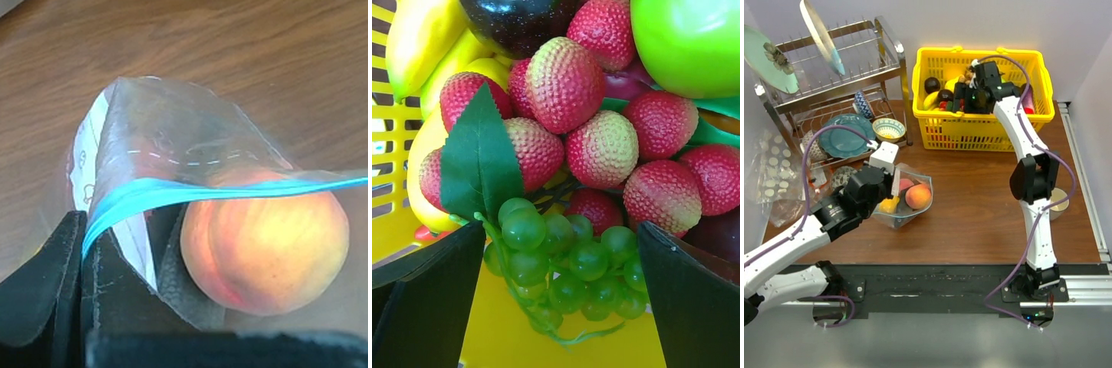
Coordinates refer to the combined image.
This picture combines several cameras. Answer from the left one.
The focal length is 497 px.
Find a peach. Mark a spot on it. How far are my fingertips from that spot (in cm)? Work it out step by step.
Where the fingertips would meet: at (88, 226), depth: about 14.8 cm
Peach: at (267, 249), depth: about 21.9 cm
Forward = object depth - fingertip depth = 21.9 - 14.8 = 7.1 cm
Right of the fingertips: about 7.5 cm
Down from the fingertips: about 2.2 cm
Distance = sqrt(forward^2 + right^2 + down^2) = sqrt(7.1^2 + 7.5^2 + 2.2^2) = 10.6 cm
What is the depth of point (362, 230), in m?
0.354
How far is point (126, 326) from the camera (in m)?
0.076
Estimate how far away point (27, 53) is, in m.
0.418
